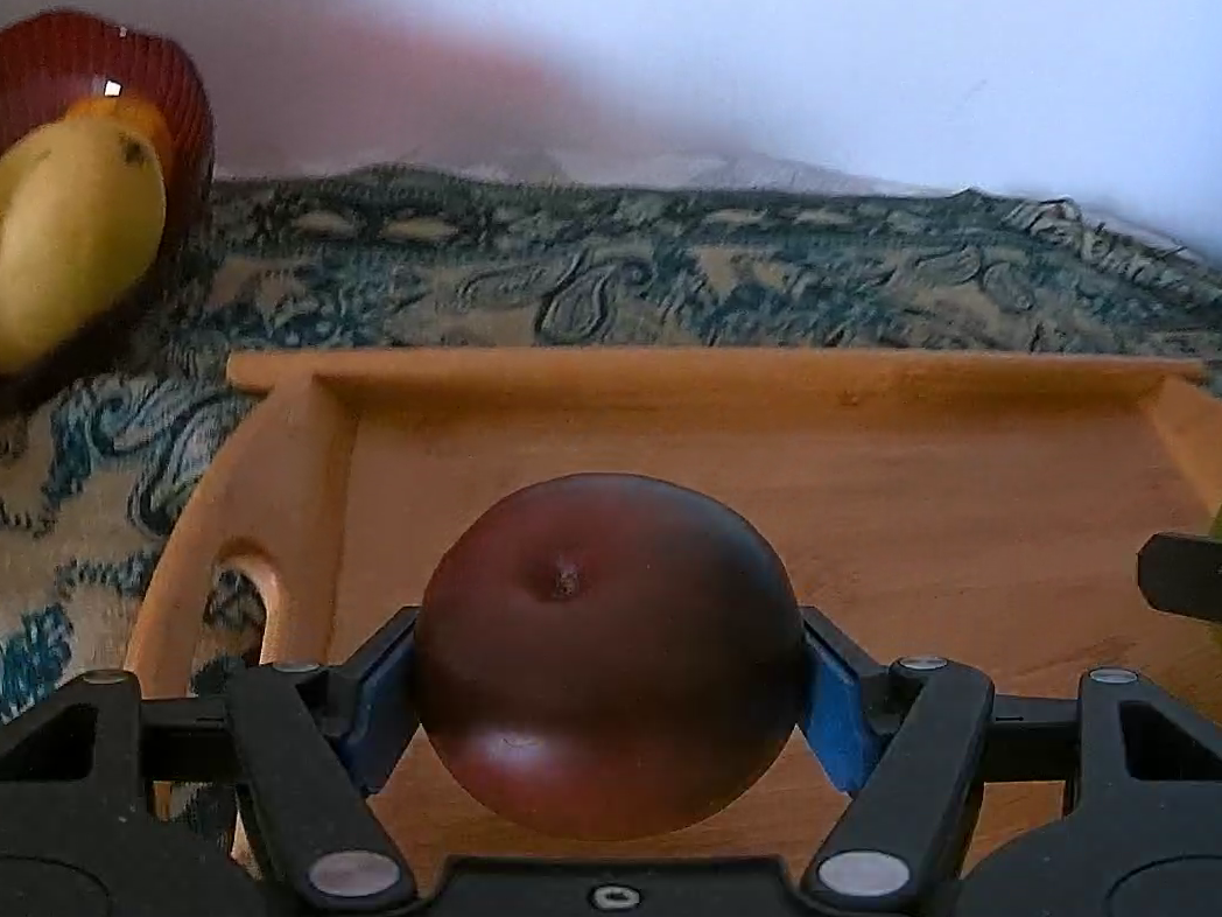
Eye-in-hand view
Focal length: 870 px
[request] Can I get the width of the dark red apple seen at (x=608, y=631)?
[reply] That'd be about 58 mm.
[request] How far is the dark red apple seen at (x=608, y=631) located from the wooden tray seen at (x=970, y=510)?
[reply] About 187 mm, straight-line.
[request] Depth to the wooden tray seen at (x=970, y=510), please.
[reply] 262 mm.
